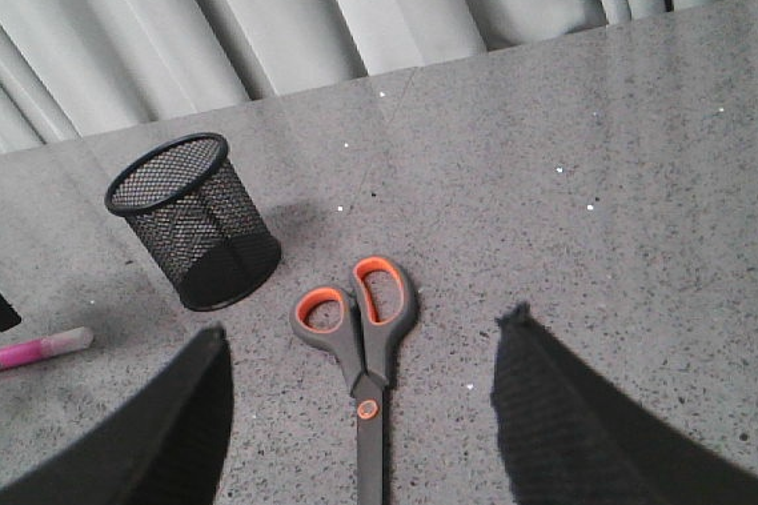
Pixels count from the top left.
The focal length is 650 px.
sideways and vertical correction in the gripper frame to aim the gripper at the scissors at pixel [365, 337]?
Right: 0.1 inches / down: 5.3 inches.

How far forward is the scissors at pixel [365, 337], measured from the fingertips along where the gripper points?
8.5 inches.

